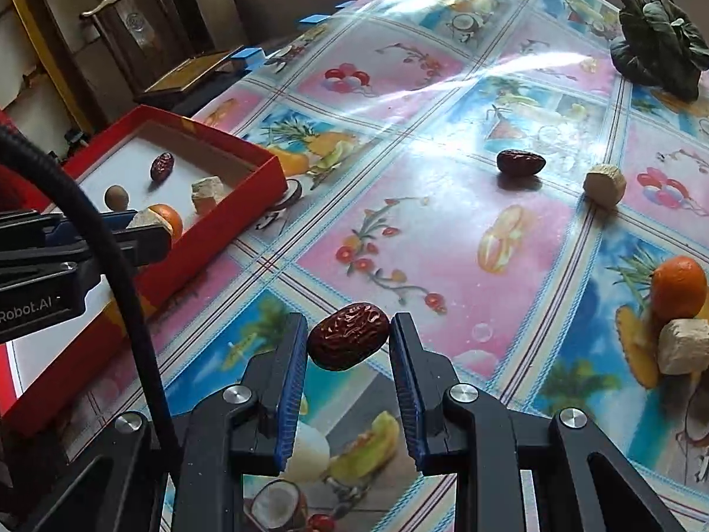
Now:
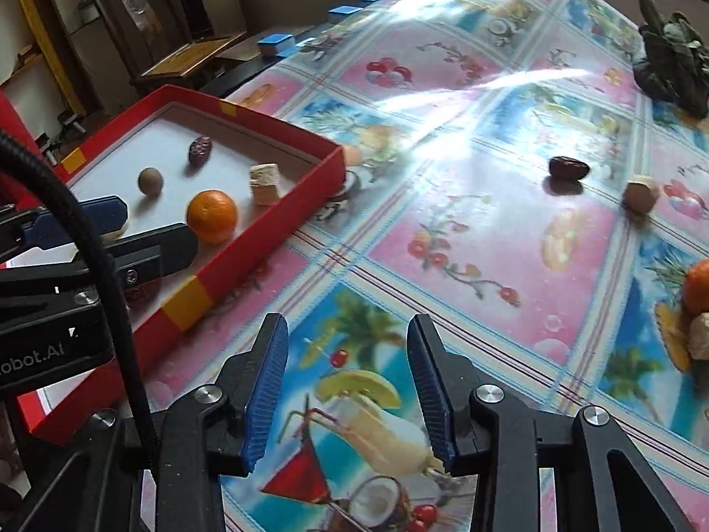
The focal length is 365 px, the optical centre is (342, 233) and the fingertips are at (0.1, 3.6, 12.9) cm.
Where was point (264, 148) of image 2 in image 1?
[220, 161]
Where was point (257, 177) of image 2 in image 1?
[198, 189]
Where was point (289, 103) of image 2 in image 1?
[249, 116]
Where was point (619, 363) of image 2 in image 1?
[562, 379]
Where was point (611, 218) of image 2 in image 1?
[567, 214]
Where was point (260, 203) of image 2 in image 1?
[201, 214]
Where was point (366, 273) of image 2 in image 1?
[292, 279]
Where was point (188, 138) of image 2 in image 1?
[154, 154]
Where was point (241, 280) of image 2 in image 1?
[181, 287]
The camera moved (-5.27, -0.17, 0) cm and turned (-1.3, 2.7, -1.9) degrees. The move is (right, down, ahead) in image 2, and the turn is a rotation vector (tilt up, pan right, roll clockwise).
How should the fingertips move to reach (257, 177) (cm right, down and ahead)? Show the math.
In image 1: (198, 189)
Lens distortion: too large to triangulate
Depth ≈ 22.5 cm
Right of the camera ≈ -5.3 cm
Down from the camera ≈ -3.6 cm
From the fingertips = (right, down, depth) - fingertips = (-5.3, -3.6, 22.5) - (0.1, 3.6, 12.9) = (-5.4, -7.2, 9.6) cm
Would the fingertips close on that exact spot? no
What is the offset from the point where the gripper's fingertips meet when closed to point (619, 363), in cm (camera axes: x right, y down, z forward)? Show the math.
In image 1: (562, 379)
Lens distortion: too large to triangulate
Depth ≈ 14.0 cm
Right of the camera ≈ 14.4 cm
Down from the camera ≈ 6.7 cm
From the fingertips = (right, down, depth) - fingertips = (14.4, 6.7, 14.0) - (0.1, 3.6, 12.9) = (14.3, 3.1, 1.1) cm
Would the fingertips close on that exact spot? no
